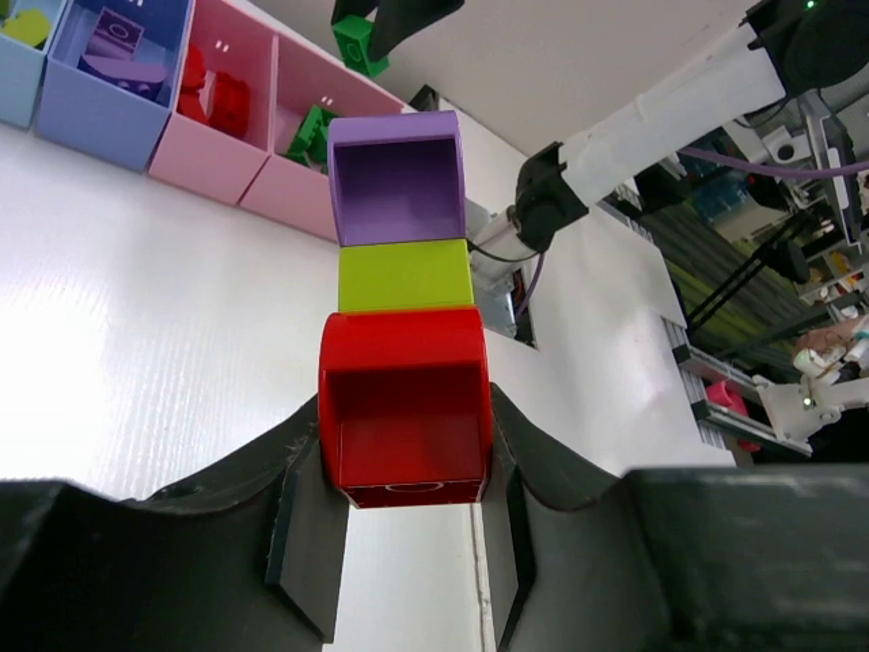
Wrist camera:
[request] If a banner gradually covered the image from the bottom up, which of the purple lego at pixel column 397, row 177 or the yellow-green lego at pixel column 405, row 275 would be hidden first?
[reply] the yellow-green lego
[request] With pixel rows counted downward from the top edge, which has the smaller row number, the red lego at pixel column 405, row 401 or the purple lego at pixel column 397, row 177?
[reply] the purple lego
